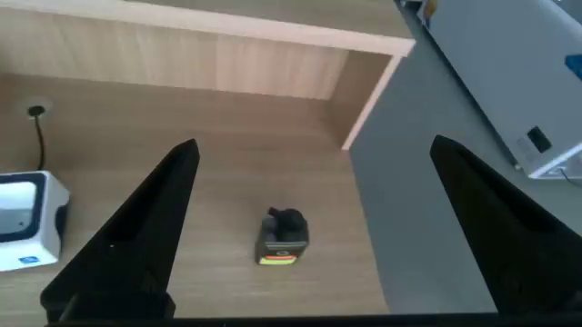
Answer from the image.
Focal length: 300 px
What distance is the scanner located at x=26, y=222 from the camera at? Roughly is fine.
Answer:
388 mm.
Which has the larger depth value, the spot at x=298, y=287 or the spot at x=132, y=97?
Answer:
The spot at x=132, y=97.
How far is the spot at x=197, y=274 from where the picture was taken? Roughly is fine.
Answer:
434 mm.
Which sits in front relative to the camera, the spot at x=218, y=215 or the spot at x=275, y=238?
Answer:
The spot at x=275, y=238.
Is the gap between the camera and the spot at x=203, y=216 smaller than 770 mm? Reply YES or NO.
Answer:
YES.
What is the depth value of the spot at x=11, y=238? Roughly is fine.
Answer:
366 mm.
